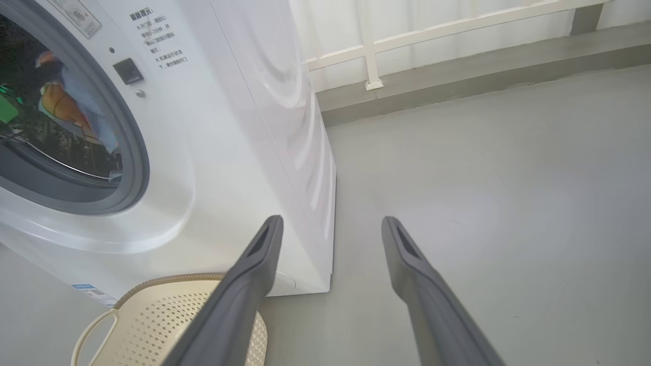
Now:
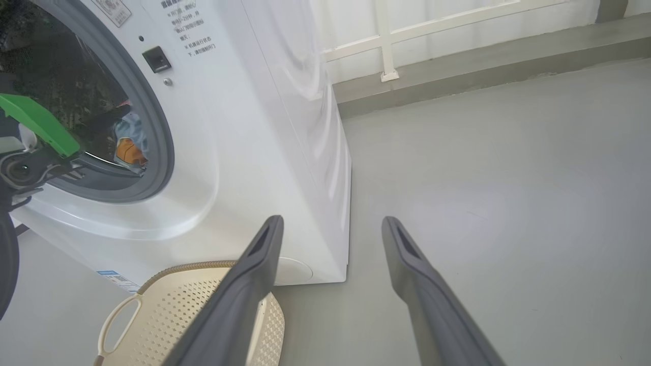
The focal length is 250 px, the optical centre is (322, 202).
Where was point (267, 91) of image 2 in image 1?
[242, 103]
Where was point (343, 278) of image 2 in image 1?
[326, 289]
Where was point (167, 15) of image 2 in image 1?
[136, 27]
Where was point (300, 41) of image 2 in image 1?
[281, 51]
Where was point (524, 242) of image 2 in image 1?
[504, 249]
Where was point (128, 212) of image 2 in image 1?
[103, 224]
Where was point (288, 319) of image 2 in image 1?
[270, 332]
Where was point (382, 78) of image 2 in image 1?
[367, 87]
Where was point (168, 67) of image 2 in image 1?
[140, 79]
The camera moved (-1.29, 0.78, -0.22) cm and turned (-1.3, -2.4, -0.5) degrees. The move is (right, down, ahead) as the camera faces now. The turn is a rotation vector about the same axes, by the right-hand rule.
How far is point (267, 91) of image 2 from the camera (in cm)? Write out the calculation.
Match in image 1: (242, 103)
Lens distortion: small
Corrected for the turn = (242, 103) rotated by (1.3, 2.4, 0.5) degrees = (254, 97)
Disparity in x = 254 - 267 = -13 px
Pixels from centre = 254 - 322 = -68 px
Depth = (focal length × move right - pixels from centre × move ahead) / disparity = (250 × (-1.29) - (-68) × (-0.22)) / (-13) = (-322.5 - 14.96) / (-13) = -337.46 / (-13) = 26.0 cm
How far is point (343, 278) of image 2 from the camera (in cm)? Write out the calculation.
Match in image 1: (326, 289)
Lens distortion: small
Corrected for the turn = (326, 289) rotated by (1.3, 2.4, 0.5) degrees = (336, 283)
Disparity in x = 336 - 343 = -7 px, too small to triangulate
Depth by eye ≈ 49.1 cm
